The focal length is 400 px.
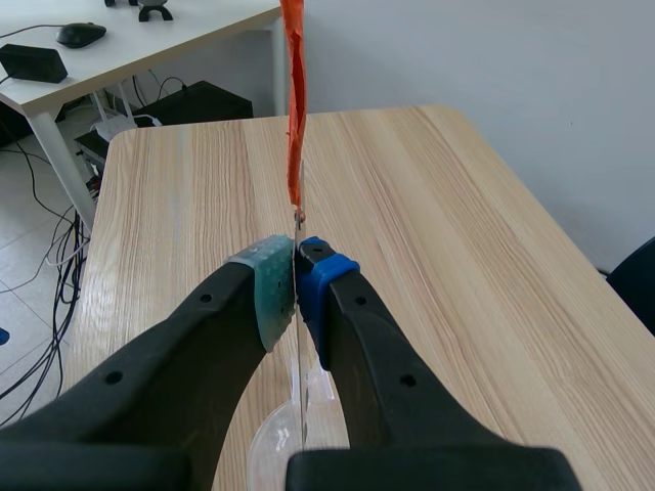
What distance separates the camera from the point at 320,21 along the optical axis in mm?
1055

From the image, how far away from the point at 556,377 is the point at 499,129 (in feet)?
2.150

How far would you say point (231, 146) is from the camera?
625 mm

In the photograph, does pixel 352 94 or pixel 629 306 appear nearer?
pixel 629 306

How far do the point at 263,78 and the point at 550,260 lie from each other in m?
1.020

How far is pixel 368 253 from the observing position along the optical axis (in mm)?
503

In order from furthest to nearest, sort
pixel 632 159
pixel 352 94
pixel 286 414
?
pixel 352 94, pixel 632 159, pixel 286 414

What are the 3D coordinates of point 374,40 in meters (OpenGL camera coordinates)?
(0.098, 0.501, -0.981)

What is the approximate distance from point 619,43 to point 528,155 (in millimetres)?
267

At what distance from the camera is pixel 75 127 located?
1634 millimetres

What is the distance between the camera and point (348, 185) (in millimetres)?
585

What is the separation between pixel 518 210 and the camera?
58.0 centimetres

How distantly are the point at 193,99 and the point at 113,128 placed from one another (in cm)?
23.1

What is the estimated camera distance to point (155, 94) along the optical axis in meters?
1.218

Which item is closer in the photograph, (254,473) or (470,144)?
(254,473)

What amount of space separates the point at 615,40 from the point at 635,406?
0.621 m

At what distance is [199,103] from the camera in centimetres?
108.3

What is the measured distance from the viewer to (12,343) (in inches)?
48.53

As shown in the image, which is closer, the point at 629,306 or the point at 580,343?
the point at 580,343

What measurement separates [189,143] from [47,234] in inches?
49.98

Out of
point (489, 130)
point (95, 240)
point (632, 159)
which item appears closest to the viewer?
point (95, 240)

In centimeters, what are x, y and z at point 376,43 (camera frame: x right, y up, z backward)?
(10.4, 49.5, -98.5)

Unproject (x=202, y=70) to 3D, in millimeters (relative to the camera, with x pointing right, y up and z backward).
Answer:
(-393, 517, -1183)
